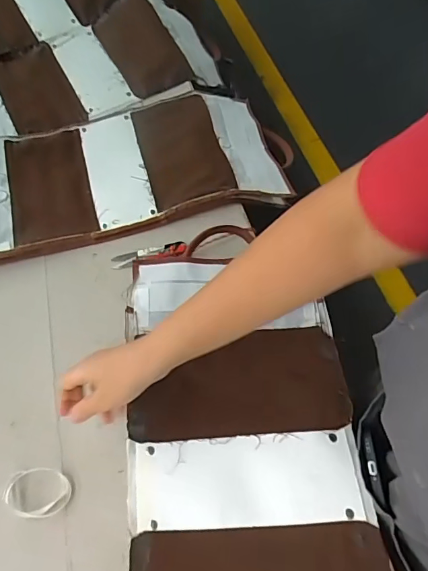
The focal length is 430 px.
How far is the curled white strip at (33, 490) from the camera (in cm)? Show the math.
Edge pixels: (3, 492), (72, 492)
Real span ≈ 7.5 cm
Span in pixels = 72 - 3 = 69 px
Depth = focal length · real span / span in pixels = 430 · 7.5 / 69 = 46.7 cm
